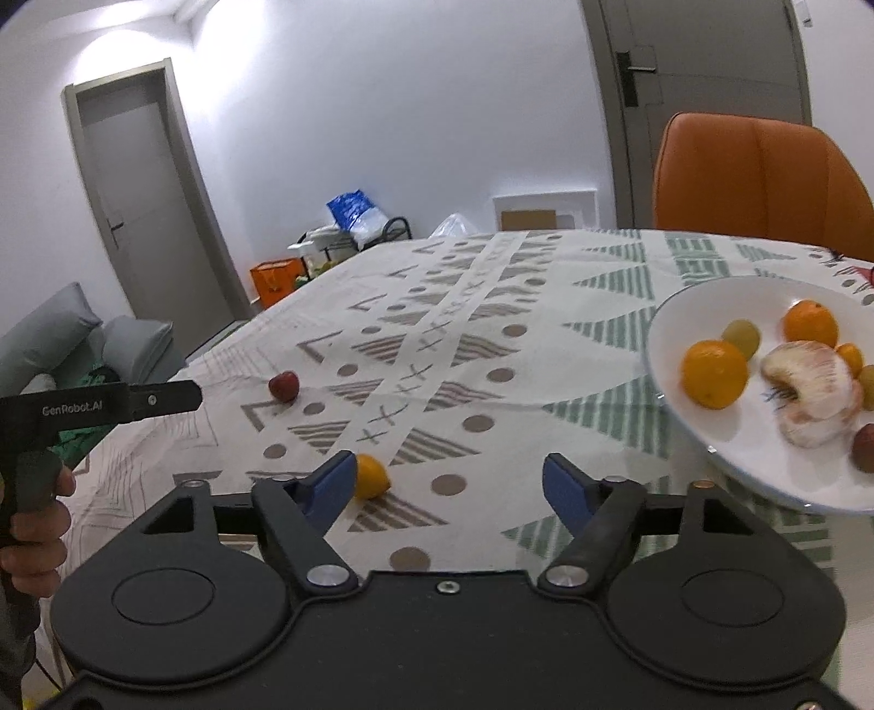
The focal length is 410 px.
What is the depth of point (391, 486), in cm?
20.9
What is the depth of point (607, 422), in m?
0.210
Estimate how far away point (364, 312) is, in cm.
40.1
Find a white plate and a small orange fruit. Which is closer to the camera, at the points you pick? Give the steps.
White plate: pixel (689, 312), depth ≈ 22.7 cm
Small orange fruit: pixel (370, 477), depth ≈ 19.7 cm
Comparison: 19.7 < 22.7
Answer: small orange fruit
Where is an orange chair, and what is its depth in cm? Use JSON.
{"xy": [760, 175], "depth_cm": 51.8}
